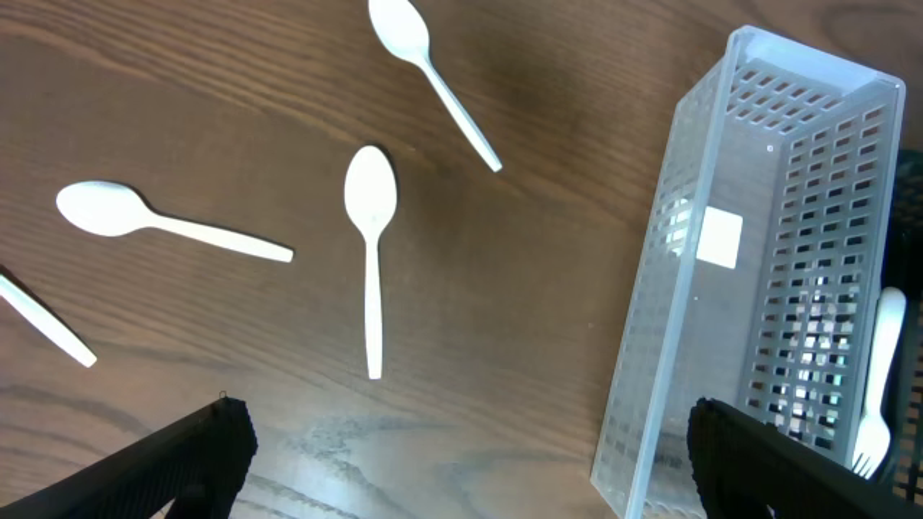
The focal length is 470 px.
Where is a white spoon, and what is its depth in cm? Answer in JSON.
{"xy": [369, 193], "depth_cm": 34.9}
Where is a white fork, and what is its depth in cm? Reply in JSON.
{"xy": [873, 440], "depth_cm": 36.3}
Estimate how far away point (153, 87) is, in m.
0.35
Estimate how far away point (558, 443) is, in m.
0.35
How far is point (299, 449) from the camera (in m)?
0.33
